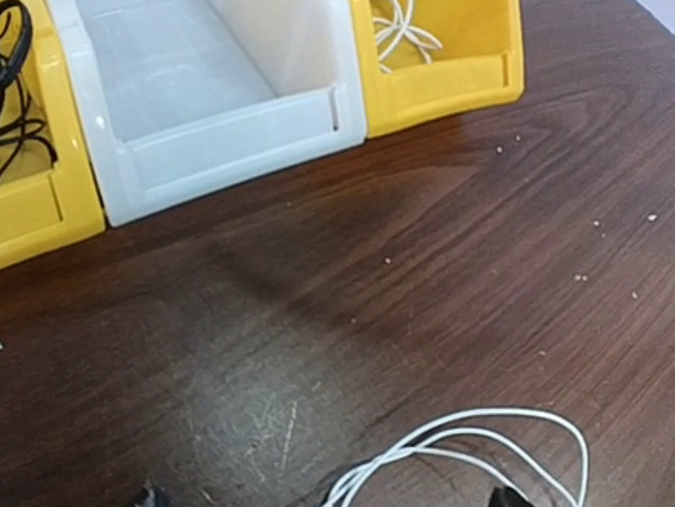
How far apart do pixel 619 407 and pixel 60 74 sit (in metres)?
0.285

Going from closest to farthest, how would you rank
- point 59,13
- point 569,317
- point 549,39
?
point 59,13, point 569,317, point 549,39

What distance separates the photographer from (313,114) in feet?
0.709

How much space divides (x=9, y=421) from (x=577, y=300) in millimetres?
270

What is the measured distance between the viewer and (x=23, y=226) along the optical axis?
16.2cm

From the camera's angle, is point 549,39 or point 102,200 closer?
point 102,200

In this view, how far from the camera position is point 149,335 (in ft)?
0.629

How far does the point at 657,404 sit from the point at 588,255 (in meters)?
0.093

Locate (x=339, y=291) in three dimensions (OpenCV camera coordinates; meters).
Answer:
(0.001, 0.016, 0.223)

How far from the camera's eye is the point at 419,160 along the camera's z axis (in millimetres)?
276

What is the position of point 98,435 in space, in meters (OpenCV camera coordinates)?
(-0.087, 0.067, 0.167)

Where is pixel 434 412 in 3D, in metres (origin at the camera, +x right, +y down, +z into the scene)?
(0.041, 0.066, 0.205)

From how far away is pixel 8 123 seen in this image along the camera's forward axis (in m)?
0.215

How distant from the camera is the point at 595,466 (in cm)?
20.9

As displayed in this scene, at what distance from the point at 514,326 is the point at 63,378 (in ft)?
0.654

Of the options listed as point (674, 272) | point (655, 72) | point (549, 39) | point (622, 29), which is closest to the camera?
point (674, 272)

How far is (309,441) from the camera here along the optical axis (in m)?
0.187

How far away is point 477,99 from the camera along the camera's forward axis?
0.269 m

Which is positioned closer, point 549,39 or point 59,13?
point 59,13

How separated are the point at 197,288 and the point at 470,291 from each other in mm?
125

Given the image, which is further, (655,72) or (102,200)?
(655,72)

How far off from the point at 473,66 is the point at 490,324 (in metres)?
0.138

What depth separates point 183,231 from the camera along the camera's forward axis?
0.219m
